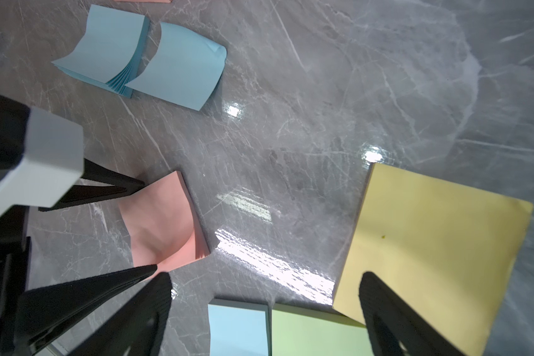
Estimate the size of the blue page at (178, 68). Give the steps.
Actual size ≈ 6.3 cm
Edges: (163, 99), (196, 33)
Size in the image = √((196 − 163)² + (99 − 33)²) = 74 px
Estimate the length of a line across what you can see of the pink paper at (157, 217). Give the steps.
Actual size ≈ 7.9 cm
Edges: (146, 186), (175, 268)
Size in the image = √((175 − 146)² + (268 − 186)²) = 87 px
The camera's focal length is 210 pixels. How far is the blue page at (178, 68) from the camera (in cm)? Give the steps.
Depth = focal length × actual size / size in the image = 210 × 6.3 / 74 = 17.9 cm
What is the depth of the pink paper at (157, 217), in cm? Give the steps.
Depth = focal length × actual size / size in the image = 210 × 7.9 / 87 = 19.1 cm
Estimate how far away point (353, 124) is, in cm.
15.8
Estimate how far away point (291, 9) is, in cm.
17.2
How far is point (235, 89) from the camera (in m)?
0.186
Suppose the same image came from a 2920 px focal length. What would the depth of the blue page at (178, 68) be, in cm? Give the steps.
Depth = focal length × actual size / size in the image = 2920 × 6.3 / 74 = 248.6 cm
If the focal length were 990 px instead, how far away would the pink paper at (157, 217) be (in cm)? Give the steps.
Depth = focal length × actual size / size in the image = 990 × 7.9 / 87 = 89.9 cm
